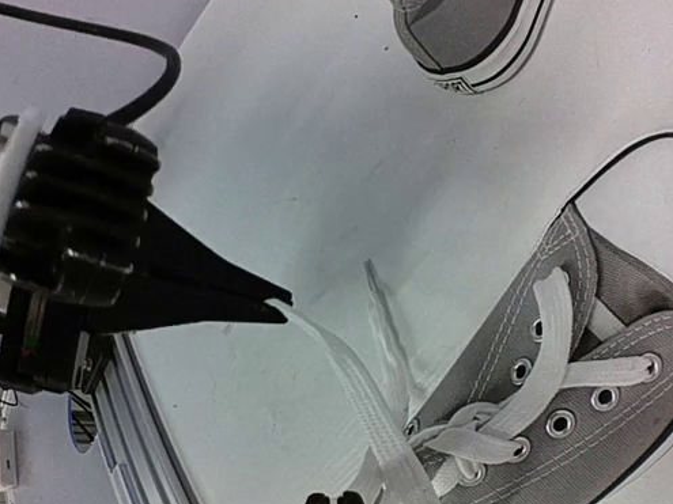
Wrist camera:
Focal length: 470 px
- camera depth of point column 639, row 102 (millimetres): 177
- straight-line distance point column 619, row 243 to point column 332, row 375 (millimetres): 167
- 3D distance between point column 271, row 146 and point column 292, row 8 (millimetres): 142
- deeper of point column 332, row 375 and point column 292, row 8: point column 292, row 8
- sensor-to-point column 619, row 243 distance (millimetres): 135
